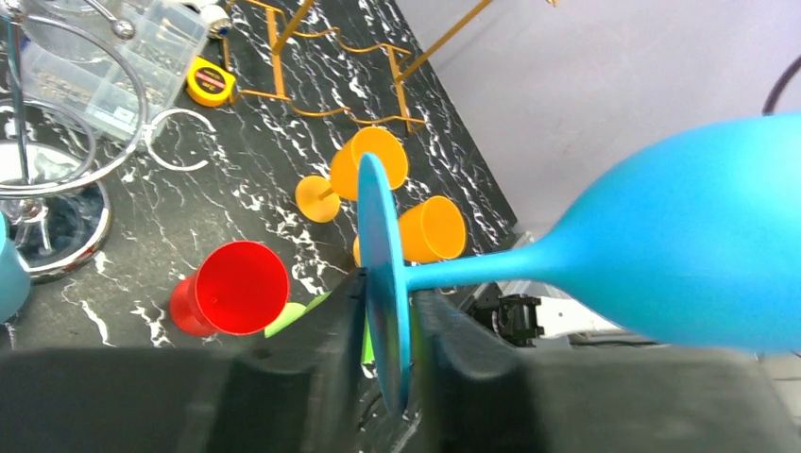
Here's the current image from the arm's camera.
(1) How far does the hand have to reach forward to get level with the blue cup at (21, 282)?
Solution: 8.5 centimeters or so.
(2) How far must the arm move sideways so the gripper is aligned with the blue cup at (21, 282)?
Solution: Looks like 28.3 centimeters left.
